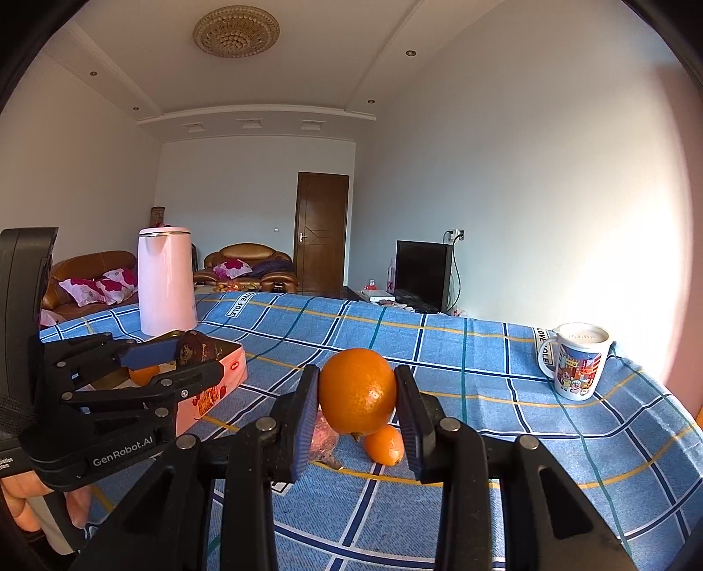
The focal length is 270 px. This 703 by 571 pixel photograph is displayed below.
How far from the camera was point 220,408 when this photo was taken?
26.5 centimetres

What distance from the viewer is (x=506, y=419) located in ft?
0.865

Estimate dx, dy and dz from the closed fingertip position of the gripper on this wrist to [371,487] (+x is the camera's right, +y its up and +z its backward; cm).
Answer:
(1.2, -11.3, -5.3)

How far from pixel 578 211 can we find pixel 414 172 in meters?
1.743

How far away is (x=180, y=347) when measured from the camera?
163 mm

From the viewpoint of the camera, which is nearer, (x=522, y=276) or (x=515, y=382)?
(x=515, y=382)

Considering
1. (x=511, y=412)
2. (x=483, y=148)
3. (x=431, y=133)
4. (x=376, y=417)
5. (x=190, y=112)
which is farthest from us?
(x=190, y=112)

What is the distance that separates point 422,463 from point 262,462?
1.78 inches

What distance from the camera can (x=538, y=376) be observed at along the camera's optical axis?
0.353 metres

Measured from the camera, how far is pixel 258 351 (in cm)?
42.7

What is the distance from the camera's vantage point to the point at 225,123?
3144mm

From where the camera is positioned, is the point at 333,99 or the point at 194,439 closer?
the point at 194,439

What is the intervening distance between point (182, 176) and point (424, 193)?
3969 millimetres

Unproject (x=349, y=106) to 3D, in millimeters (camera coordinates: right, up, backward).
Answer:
(-78, 2660, -2968)

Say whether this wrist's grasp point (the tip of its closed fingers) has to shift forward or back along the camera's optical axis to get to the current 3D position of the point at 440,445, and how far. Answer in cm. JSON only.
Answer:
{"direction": "back", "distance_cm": 5.8}

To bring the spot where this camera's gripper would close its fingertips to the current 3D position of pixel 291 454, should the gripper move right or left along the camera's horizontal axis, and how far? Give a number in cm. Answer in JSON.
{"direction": "left", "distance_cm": 1.9}

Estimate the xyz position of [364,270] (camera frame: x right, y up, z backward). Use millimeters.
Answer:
(131, 453, -3827)

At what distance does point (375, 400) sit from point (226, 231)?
4571 mm

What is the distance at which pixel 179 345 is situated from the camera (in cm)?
16.4

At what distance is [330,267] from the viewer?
468.7cm

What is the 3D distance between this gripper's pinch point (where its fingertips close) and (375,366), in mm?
25

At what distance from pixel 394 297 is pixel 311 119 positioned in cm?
302.3

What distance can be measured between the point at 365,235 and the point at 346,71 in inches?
89.67

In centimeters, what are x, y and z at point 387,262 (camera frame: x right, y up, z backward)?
(36.9, 45.1, -299.6)

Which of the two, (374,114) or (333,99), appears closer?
(333,99)

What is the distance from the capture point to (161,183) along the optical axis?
3.419 meters

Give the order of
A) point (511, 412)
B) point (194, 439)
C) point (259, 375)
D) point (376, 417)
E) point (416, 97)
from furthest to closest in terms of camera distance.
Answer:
point (416, 97), point (259, 375), point (511, 412), point (376, 417), point (194, 439)
